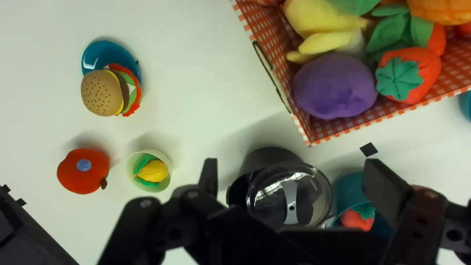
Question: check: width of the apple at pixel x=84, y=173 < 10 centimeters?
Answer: yes

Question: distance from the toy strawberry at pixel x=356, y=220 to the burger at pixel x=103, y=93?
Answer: about 39.6 centimeters

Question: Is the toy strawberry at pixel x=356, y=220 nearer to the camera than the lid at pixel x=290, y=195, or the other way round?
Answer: the lid

